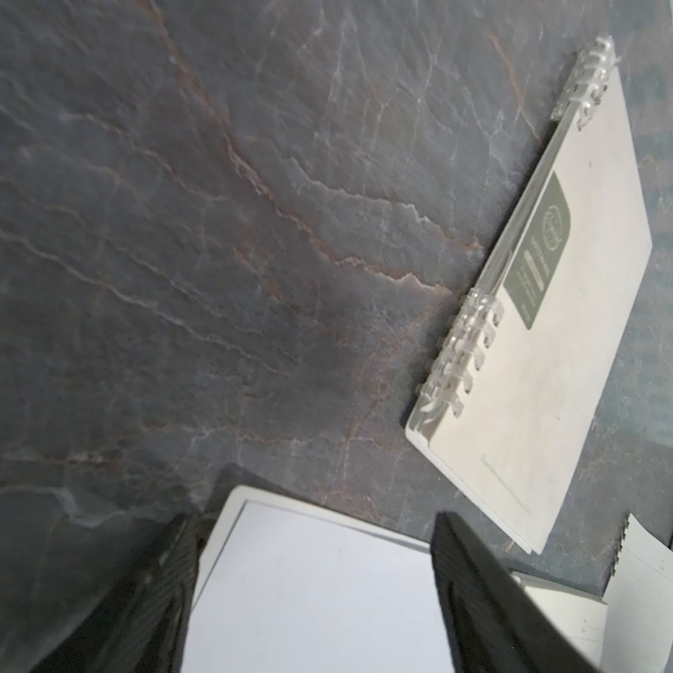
Input: Forward distance along the gripper's axis, fingertips to the large notebook at (502, 414)? Use m.
Output: 0.067 meters.
Input: hmm, the large notebook at (502, 414)... left of my hand or right?
Output: Right.
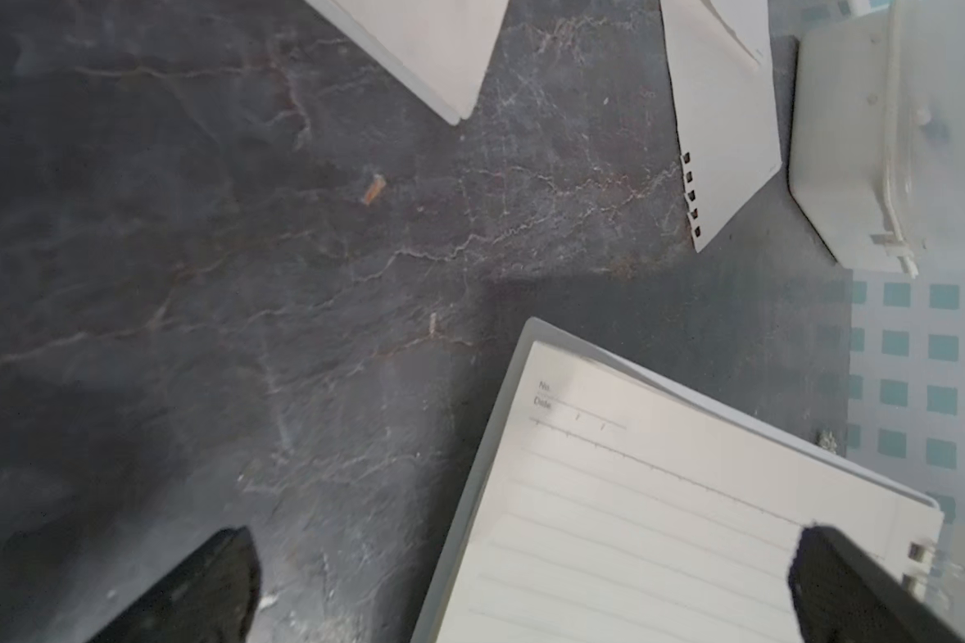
Input: Forward distance along the gripper's axis, fingertips to the large lined page at (619, 642)? Use m.
Output: 0.033 meters.
Input: hmm, the large lined page at (619, 642)... left of my hand or right?
Output: Right.
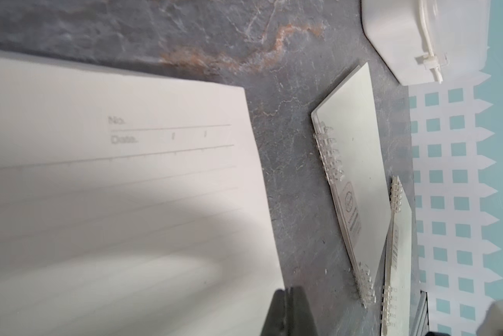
Input: Forward distance along the gripper's axis, fingertips to the smaller notebook at (398, 265)? Use m.
Output: 0.214 meters.
Input: hmm, the smaller notebook at (398, 265)... left of my hand or right?
Output: Right.
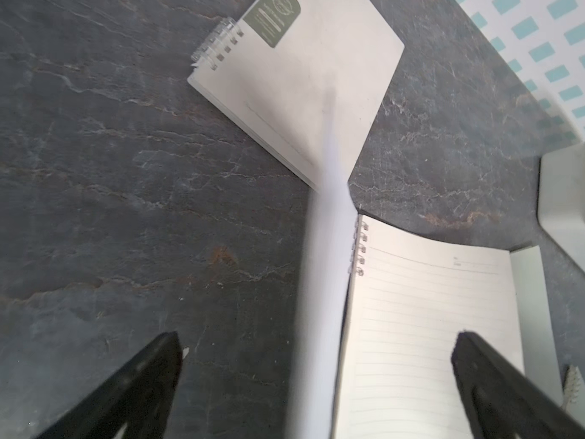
Input: Forward distance along the gripper's axis, fingertips to the labelled notebook at (312, 40)? Use m.
Output: 0.246 meters.
Input: hmm, the lined page at (428, 290)... left of my hand or right?
Output: Right.
